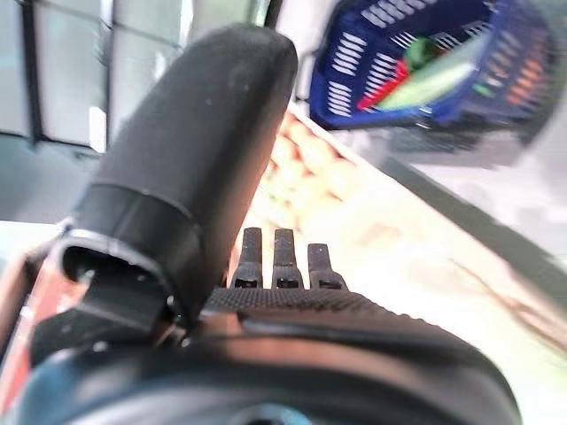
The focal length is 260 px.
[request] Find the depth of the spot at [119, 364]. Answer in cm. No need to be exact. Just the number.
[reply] 5
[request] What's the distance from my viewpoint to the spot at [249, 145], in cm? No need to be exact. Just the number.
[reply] 7
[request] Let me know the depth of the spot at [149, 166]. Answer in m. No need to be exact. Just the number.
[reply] 0.06
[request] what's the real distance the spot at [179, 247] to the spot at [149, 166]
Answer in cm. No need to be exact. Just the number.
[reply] 2
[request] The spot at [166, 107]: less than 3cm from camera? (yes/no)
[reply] No
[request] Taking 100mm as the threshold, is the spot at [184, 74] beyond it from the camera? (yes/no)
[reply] No
